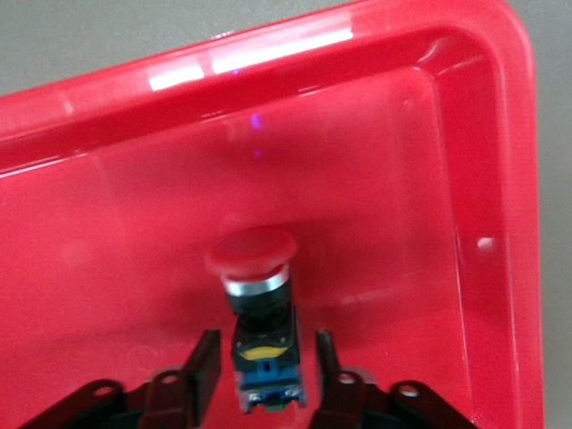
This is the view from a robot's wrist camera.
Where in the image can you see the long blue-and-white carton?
I don't see any long blue-and-white carton in this image.
